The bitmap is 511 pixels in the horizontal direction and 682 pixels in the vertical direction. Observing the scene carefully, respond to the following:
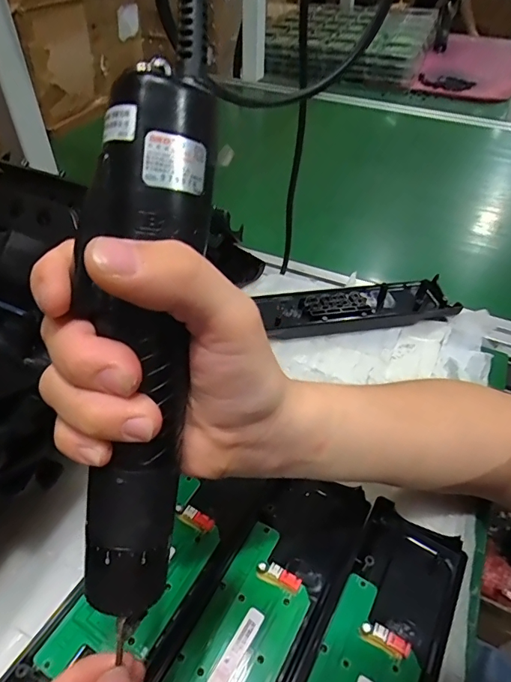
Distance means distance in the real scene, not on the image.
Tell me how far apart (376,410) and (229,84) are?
3.358ft

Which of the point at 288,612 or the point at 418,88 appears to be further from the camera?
the point at 418,88

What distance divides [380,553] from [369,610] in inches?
1.63

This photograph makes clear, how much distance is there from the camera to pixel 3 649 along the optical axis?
27.2cm

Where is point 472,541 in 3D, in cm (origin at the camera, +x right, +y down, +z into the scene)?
(15.4, 14.2, 32.3)

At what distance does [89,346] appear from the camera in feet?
0.489

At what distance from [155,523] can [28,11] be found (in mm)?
1272

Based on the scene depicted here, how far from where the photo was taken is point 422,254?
3.625 feet

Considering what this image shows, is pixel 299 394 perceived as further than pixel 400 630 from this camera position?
No

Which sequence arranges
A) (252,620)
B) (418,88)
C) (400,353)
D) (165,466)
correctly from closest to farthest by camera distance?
1. (165,466)
2. (252,620)
3. (400,353)
4. (418,88)

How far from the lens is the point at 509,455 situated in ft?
0.934

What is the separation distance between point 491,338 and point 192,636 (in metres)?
0.391

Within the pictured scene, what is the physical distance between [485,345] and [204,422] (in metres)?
0.383

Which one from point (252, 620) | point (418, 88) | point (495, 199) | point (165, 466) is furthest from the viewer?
point (418, 88)

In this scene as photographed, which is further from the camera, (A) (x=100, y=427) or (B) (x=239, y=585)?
(B) (x=239, y=585)

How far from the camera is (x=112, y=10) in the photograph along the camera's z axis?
1248mm

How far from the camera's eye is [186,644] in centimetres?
26.6

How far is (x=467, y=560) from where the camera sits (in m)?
0.314

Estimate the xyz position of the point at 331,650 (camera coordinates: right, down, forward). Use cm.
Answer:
(4.4, 17.8, 26.3)

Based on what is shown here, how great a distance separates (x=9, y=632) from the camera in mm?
278

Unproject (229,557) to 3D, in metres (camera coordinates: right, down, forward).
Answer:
(-0.017, 0.144, 0.303)

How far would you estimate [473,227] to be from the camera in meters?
0.859

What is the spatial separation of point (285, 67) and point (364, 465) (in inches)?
45.16
